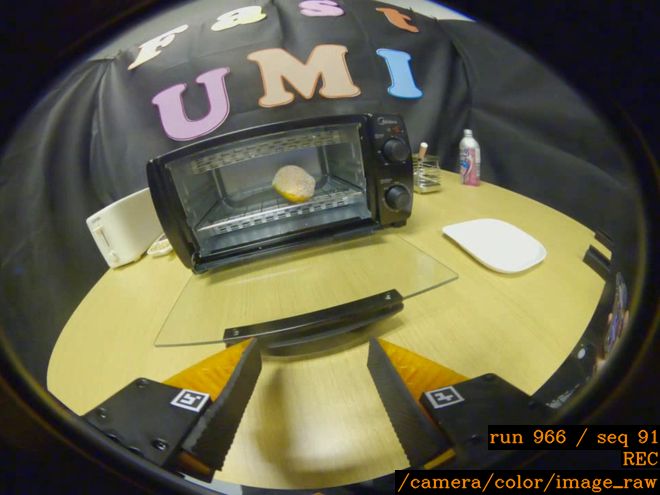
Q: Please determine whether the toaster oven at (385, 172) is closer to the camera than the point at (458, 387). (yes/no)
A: no
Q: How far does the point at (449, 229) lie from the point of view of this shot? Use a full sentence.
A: From the lens, the point at (449, 229) is about 30.8 cm away.
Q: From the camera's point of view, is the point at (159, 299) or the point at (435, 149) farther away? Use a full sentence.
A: Of the point at (435, 149) and the point at (159, 299), the more remote from the camera is the point at (435, 149).
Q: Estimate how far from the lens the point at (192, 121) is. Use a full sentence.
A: From the lens, the point at (192, 121) is about 51.3 cm away.
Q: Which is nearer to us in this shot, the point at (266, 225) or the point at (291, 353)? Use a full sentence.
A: Of the point at (291, 353) and the point at (266, 225), the one nearer the lens is the point at (291, 353).
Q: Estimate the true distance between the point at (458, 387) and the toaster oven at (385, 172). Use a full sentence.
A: The actual distance between the point at (458, 387) and the toaster oven at (385, 172) is close to 27.7 cm.
